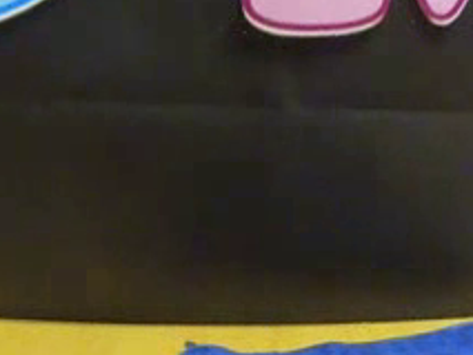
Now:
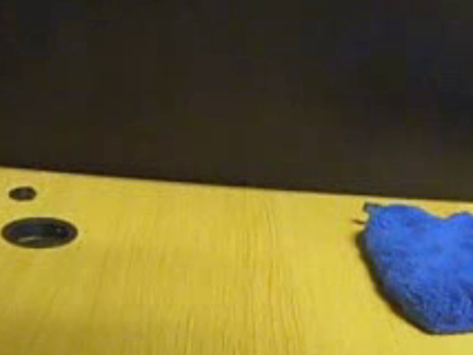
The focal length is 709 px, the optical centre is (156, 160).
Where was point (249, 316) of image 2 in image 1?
out of view
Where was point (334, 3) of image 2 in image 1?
[124, 183]
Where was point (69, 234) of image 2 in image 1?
out of view
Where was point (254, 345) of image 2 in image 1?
out of view
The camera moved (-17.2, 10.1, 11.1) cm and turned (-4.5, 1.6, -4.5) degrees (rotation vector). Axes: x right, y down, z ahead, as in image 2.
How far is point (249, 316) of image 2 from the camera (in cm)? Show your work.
Same point in image 1: out of view, so can't triangulate
Estimated depth ≈ 40.5 cm
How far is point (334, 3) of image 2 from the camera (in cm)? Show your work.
Same point in image 1: (124, 183)
Lens distortion: too large to triangulate
Estimated depth ≈ 49.1 cm
